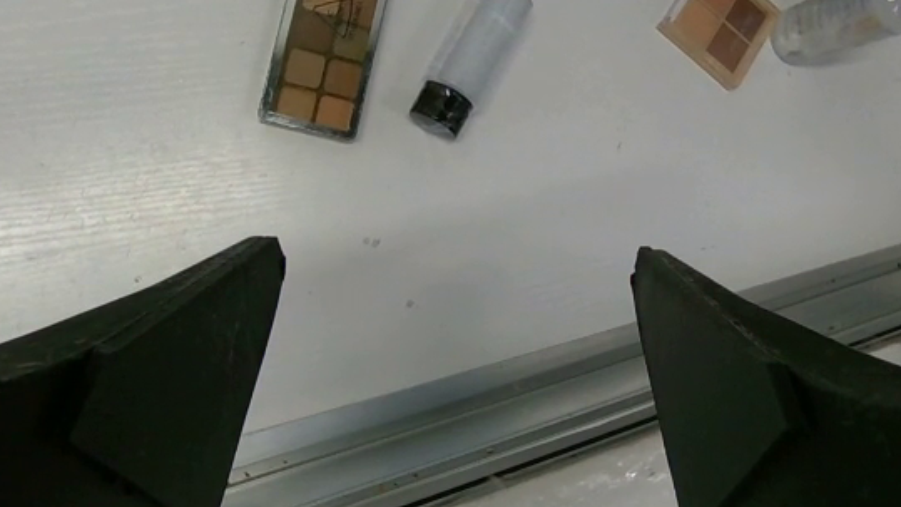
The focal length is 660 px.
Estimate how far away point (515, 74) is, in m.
0.393
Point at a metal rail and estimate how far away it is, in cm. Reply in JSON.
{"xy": [497, 404], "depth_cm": 38.0}
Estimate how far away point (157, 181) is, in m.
0.331
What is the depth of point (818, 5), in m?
0.416
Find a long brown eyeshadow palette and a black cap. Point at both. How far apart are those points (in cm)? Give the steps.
Long brown eyeshadow palette: pixel (333, 15), depth ≈ 35.7 cm
Black cap: pixel (442, 109), depth ≈ 34.6 cm
Offset across the image ≈ 8.0 cm
Depth offset = 35.7 − 34.6 = 1.1 cm
Distance = √(offset across the image² + depth offset²) = √(8.0² + 1.1²) = 8.1 cm
